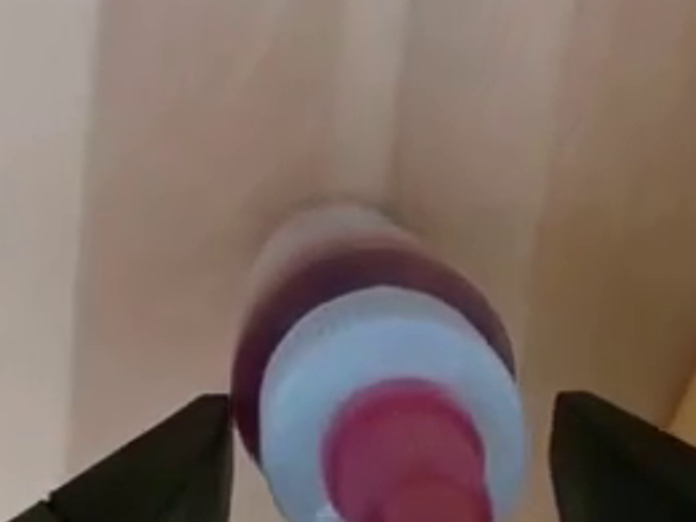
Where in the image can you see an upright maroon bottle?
(378,421)

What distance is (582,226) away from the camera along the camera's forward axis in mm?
180

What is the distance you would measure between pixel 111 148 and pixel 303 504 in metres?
0.109

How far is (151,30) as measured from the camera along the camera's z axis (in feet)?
0.553

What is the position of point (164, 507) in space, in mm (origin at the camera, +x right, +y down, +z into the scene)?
(-15, 21, 72)

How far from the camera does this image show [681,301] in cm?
18.4

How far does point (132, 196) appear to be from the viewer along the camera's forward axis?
0.173m

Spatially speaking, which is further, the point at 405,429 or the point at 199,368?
the point at 199,368

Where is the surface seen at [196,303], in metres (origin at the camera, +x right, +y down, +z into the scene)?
(-0.031, 0.009, 0.177)

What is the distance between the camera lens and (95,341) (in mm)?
177

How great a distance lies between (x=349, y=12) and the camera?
171 millimetres

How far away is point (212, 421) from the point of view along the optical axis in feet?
0.302

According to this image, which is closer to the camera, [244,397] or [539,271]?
[244,397]

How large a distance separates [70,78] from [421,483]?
0.128 m

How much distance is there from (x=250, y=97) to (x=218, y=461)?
9.9 cm

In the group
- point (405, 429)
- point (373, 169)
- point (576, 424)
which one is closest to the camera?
point (405, 429)

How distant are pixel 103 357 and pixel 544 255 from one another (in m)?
0.094

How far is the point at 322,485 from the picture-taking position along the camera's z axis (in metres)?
0.082
